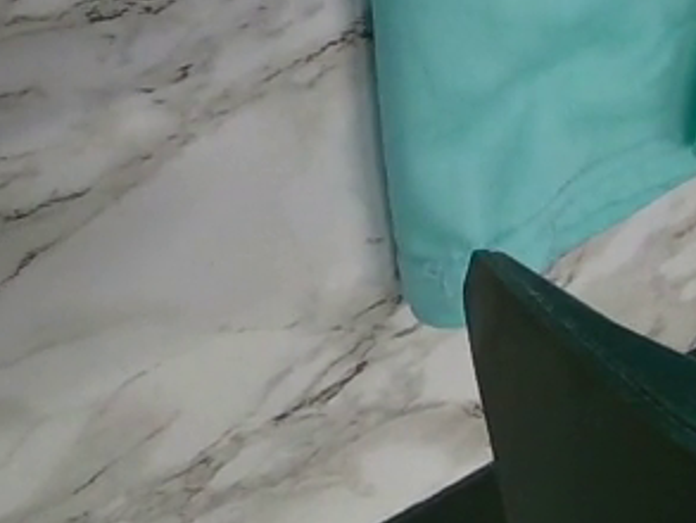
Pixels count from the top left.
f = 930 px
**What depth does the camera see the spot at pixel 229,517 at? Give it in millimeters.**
267 millimeters.

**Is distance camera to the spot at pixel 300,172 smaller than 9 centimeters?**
No.

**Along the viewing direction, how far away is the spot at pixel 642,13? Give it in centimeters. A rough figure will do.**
24 centimeters.

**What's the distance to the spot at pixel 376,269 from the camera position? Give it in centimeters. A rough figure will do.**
25 centimeters.

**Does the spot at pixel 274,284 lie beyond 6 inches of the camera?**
Yes.

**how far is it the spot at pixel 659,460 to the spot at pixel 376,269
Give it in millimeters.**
167 millimeters.

